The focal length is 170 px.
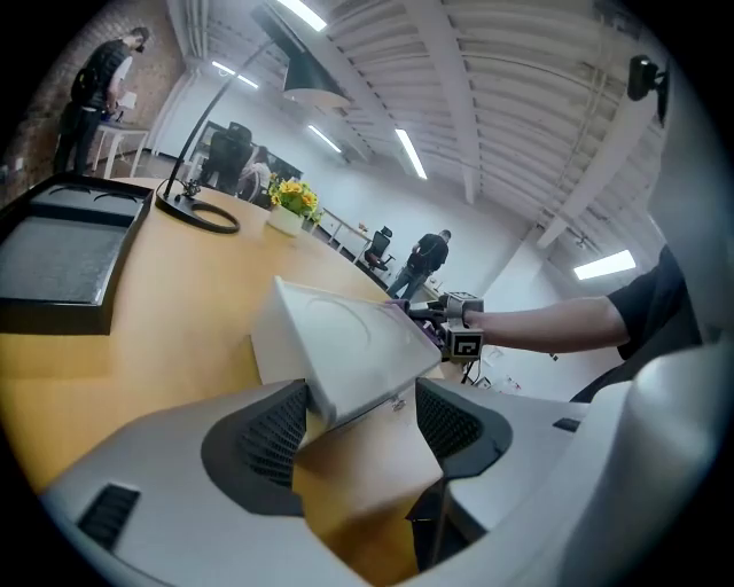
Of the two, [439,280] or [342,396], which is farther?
[439,280]

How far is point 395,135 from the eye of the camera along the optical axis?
269.9 centimetres

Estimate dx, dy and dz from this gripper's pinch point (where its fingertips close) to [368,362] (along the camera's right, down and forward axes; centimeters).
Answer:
(-0.7, -0.2, 0.9)

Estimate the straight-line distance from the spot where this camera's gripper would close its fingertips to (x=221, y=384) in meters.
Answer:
0.137

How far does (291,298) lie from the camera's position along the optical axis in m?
0.123

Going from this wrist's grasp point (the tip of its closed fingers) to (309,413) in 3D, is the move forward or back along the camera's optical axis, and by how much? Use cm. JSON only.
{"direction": "back", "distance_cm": 2.2}

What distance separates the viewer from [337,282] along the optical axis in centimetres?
49.0

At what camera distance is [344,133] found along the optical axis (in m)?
3.354

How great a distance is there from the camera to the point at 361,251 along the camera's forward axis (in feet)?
13.474

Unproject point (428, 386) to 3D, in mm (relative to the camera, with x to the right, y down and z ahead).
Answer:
(31, 49, 79)

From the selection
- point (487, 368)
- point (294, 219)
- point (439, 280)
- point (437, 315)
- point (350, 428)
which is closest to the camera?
point (350, 428)

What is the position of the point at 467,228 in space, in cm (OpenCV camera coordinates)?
(204.7, -128.8, 315.2)

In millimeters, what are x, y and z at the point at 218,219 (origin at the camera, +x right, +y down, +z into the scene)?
(-361, -176, 328)

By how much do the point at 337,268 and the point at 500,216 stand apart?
3.860 meters

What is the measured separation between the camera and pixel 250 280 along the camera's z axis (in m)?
0.255

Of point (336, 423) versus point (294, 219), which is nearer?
point (336, 423)

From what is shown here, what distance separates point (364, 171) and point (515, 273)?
4.499 metres

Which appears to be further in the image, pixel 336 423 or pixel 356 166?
pixel 356 166

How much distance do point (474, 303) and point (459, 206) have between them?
383.2 cm

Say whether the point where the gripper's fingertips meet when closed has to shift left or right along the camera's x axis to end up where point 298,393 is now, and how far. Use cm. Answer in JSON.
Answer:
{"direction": "left", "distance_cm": 4.3}

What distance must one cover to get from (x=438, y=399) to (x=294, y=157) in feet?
19.303

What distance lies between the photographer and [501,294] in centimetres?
272.1

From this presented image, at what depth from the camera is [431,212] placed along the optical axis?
349.0 cm

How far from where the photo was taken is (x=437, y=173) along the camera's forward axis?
3317 mm

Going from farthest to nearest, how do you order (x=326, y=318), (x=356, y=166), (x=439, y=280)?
(x=356, y=166)
(x=439, y=280)
(x=326, y=318)

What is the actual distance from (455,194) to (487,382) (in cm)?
378.4

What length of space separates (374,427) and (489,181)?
12.674ft
